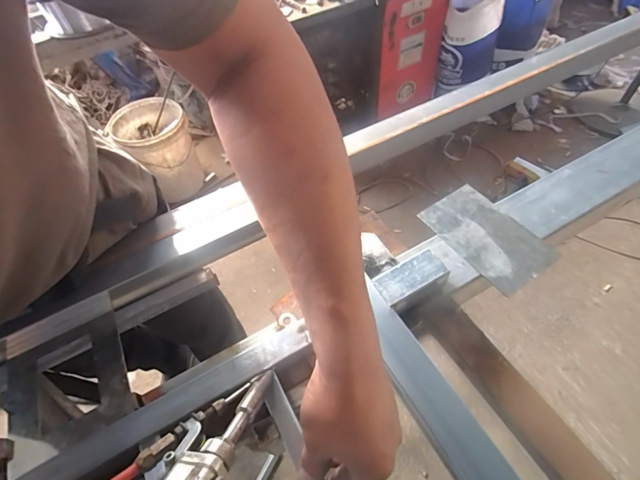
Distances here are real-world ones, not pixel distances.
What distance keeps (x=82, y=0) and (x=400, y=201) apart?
141.0cm

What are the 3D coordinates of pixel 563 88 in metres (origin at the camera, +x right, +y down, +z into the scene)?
(1.254, -0.780, 1.824)

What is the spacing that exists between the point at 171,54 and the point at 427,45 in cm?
145.7

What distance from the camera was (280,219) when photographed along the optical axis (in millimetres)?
254

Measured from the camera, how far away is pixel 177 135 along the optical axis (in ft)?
4.528

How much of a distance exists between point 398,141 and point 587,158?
0.279 meters

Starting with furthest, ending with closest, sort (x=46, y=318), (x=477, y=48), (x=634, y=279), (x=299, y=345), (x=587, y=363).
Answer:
(x=477, y=48) → (x=634, y=279) → (x=587, y=363) → (x=46, y=318) → (x=299, y=345)

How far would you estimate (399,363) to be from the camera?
13.68 inches

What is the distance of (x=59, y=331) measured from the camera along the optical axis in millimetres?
426

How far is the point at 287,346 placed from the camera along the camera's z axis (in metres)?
0.372

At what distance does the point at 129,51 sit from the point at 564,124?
2.219 metres

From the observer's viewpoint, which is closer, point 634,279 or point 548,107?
point 634,279

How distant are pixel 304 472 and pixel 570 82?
7.258ft

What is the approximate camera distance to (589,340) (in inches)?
44.26

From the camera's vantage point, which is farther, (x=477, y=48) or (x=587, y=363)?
(x=477, y=48)

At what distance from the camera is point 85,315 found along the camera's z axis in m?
0.429

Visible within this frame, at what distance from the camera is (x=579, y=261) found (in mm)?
1266

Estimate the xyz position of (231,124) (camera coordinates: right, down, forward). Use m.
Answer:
(-0.064, -0.083, 0.255)

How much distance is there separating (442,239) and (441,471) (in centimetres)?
79.1

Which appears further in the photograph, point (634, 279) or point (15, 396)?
point (634, 279)

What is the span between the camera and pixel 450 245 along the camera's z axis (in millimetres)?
466

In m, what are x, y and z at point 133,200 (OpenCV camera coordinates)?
(-0.231, -0.049, 0.438)

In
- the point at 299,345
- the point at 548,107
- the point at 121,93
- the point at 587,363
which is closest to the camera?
the point at 299,345
